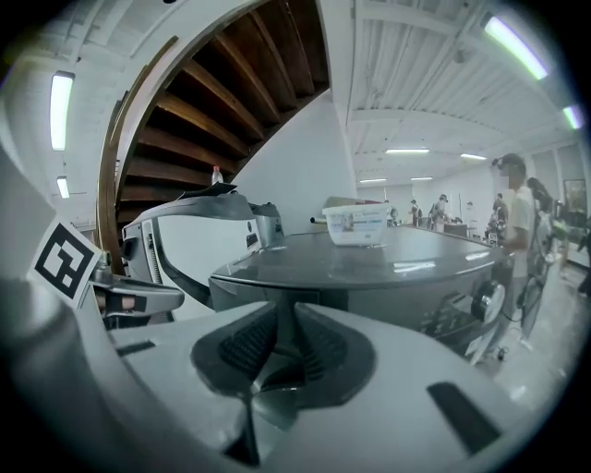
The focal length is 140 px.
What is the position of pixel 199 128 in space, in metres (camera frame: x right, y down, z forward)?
(-0.719, -0.837, 0.807)

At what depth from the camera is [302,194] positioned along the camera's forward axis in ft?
4.975

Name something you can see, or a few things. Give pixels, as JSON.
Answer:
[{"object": "person", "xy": [512, 212]}]

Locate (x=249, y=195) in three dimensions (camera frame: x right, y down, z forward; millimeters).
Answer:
(-492, -483, 1579)

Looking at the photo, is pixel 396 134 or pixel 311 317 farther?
pixel 396 134

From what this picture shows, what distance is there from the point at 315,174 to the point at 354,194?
1.699 feet

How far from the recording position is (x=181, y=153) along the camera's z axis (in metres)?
0.847

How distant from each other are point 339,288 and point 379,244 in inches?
8.61

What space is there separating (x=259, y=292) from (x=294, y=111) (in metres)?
1.867

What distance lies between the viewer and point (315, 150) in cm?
141.2

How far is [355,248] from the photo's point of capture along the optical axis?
307 mm

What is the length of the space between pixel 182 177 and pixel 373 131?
3306 millimetres

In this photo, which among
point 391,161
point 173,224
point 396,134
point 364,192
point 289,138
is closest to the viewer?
point 173,224

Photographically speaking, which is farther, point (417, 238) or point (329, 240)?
point (329, 240)

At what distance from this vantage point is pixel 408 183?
3844mm

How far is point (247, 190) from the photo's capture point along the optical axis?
157.2 cm

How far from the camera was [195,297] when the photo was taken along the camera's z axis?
0.416m

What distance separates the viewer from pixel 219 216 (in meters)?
0.460
